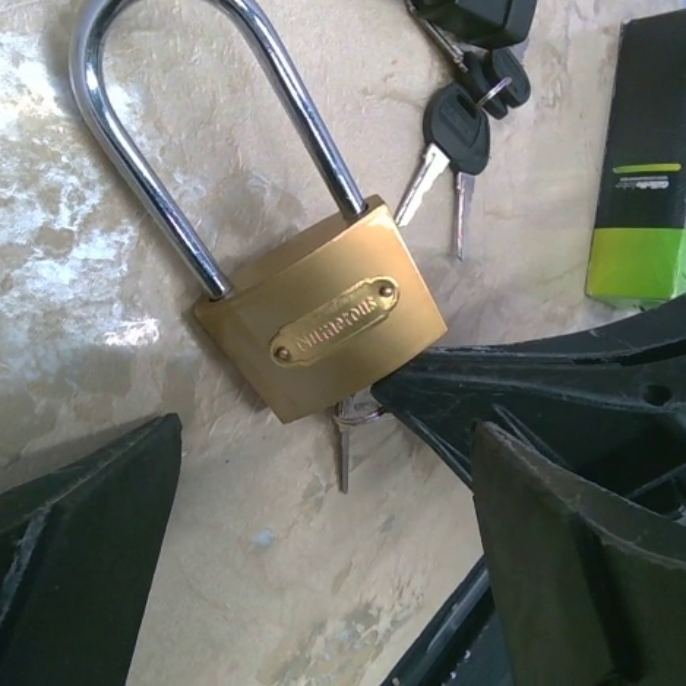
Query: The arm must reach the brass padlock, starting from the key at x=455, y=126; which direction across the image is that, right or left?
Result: left
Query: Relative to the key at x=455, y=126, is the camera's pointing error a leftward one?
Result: yes
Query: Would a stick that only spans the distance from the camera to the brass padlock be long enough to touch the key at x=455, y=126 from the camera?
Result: no
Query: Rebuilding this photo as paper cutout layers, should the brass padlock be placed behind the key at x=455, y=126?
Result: no
